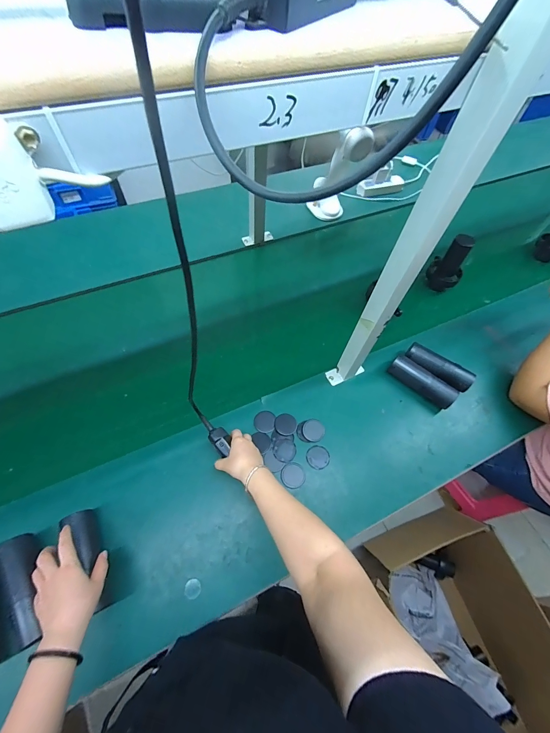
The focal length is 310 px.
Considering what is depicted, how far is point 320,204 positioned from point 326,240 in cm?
13.3

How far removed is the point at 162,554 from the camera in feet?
1.889

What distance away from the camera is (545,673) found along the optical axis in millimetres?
908

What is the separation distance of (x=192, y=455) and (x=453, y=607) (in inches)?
50.77

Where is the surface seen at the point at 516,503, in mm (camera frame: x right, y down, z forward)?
(799, 455, 1010)

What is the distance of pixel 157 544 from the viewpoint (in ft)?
1.907

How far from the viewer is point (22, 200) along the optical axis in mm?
186

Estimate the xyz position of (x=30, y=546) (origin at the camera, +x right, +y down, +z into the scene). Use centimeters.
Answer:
(-43.8, 32.2, 54.6)

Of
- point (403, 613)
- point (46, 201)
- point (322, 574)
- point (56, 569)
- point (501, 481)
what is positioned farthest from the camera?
point (403, 613)

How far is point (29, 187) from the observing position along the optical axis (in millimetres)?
185

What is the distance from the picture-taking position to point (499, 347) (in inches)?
33.53

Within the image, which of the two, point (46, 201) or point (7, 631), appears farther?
point (7, 631)

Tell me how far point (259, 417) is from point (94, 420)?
387 mm

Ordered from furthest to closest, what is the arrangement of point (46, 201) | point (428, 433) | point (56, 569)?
point (428, 433) > point (56, 569) > point (46, 201)

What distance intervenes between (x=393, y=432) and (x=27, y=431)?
857 mm

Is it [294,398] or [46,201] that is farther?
[294,398]

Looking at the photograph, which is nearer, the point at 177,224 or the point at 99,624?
the point at 177,224

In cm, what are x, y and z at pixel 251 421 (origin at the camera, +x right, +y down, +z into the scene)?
(-5.4, 12.5, 69.7)

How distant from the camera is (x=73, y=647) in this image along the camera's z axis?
1.298 ft

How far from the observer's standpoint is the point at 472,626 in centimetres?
114.0

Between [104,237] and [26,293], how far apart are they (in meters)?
0.321

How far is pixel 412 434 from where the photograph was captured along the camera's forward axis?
710 mm

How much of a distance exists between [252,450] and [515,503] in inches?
39.07
